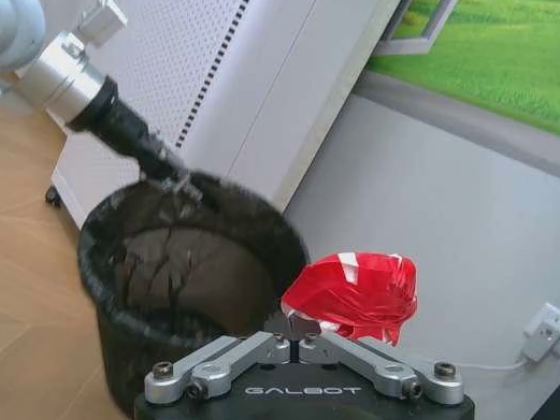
Q1. What's the range from the camera to pixel x=544, y=214?
A1. 954 mm.

Q2. Give me the range from the camera to pixel x=144, y=102.
A2. 878 mm.

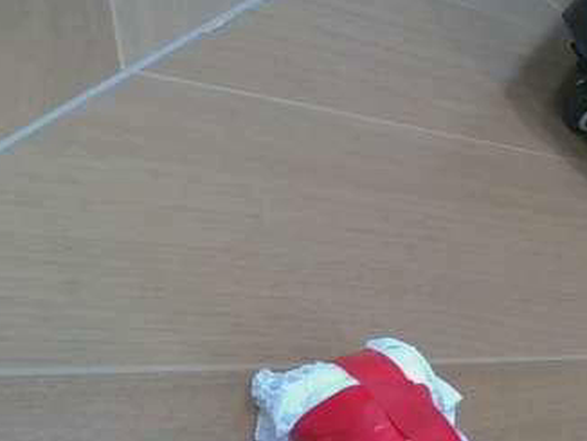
Q3. What's the range from the camera to pixel x=328, y=81?
A3. 367 mm.

Q4. Give me the range from the camera to pixel x=213, y=153.
A4. 298 mm.

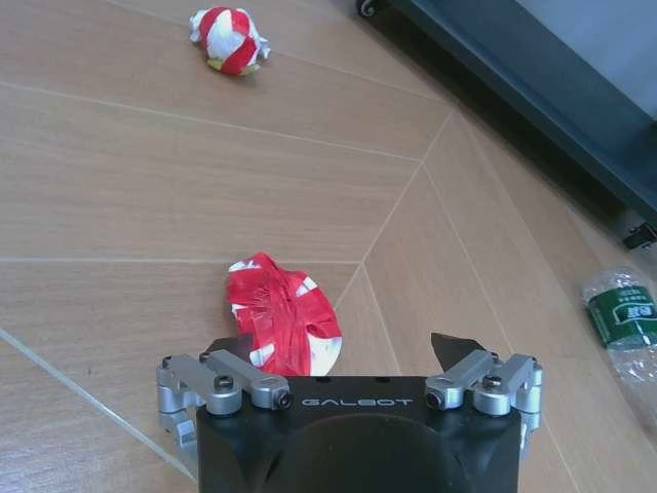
Q5. What's the range from the camera to the crushed red-and-white can at pixel x=284, y=317?
A5. 241 mm.

Q6. Give me the range from the camera to pixel x=455, y=160.
A6. 517 mm.

